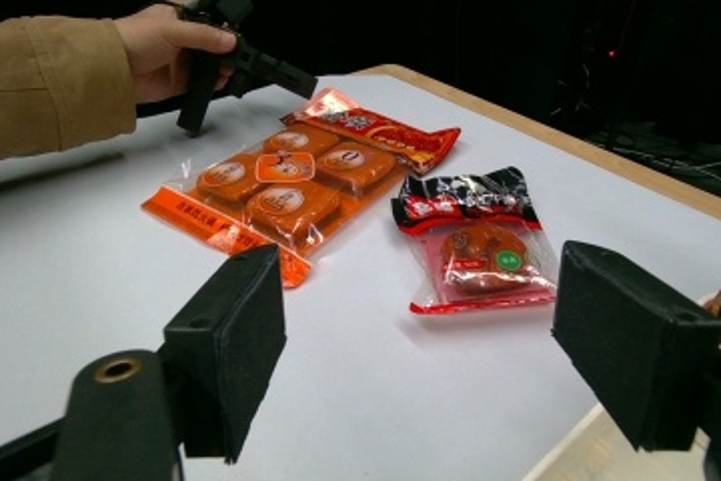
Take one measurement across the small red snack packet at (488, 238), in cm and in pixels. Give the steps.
Physical size ≈ 10.1 cm
Edges: (413, 246), (543, 233)
Size in pixels = sqrt((543 - 413)^2 + (246 - 233)^2) = 131 px
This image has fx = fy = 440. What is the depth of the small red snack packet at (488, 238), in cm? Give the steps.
Distance from the camera = focal length * physical size / size in pixels = 440 * 10.1 / 131 = 33.9 cm
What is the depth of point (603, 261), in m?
0.09
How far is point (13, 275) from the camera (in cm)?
30.9
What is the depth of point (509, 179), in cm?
36.6
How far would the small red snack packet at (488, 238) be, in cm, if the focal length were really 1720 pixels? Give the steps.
Distance from the camera = focal length * physical size / size in pixels = 1720 * 10.1 / 131 = 132.6 cm
